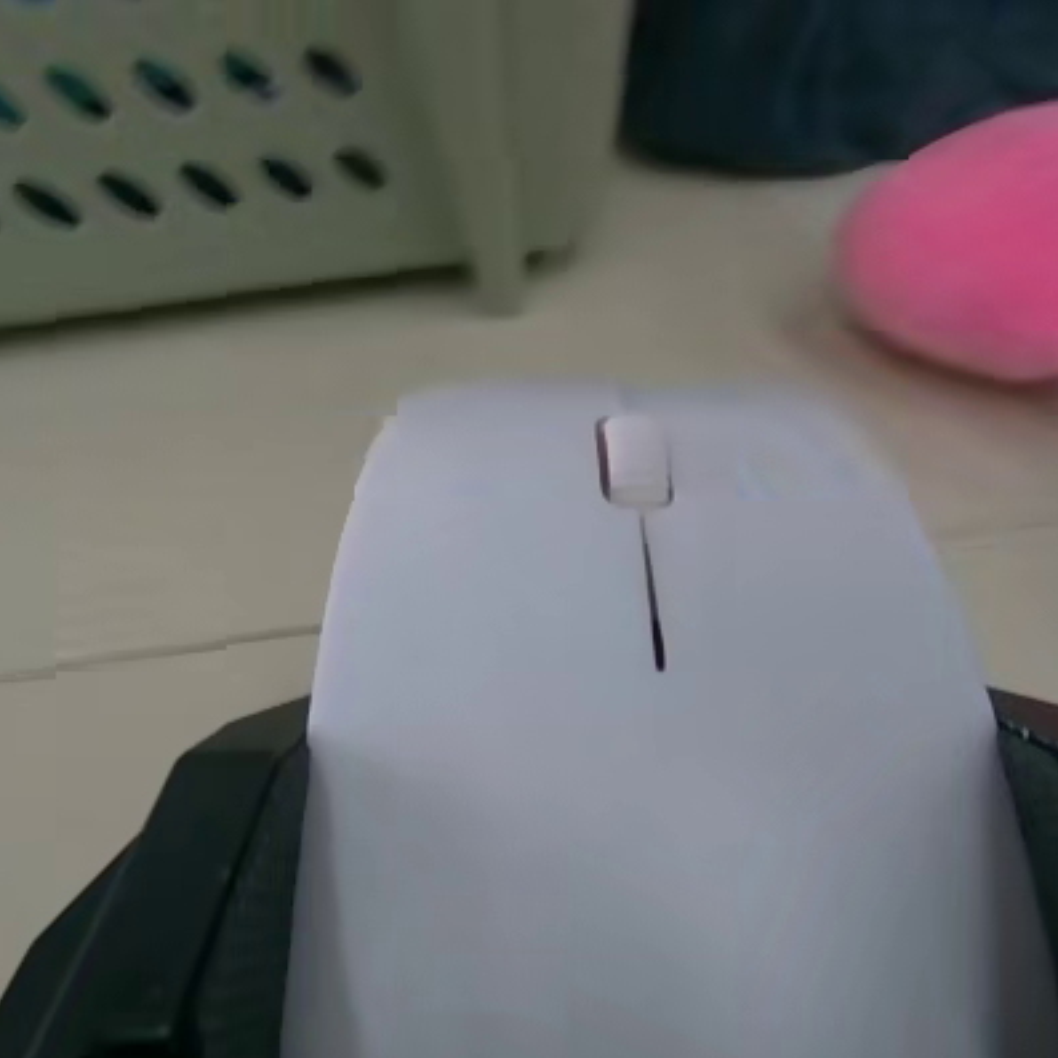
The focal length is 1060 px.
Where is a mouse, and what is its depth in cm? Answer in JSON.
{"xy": [670, 974], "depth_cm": 7.4}
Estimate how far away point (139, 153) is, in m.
0.239
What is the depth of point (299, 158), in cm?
24.5
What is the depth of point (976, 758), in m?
0.086
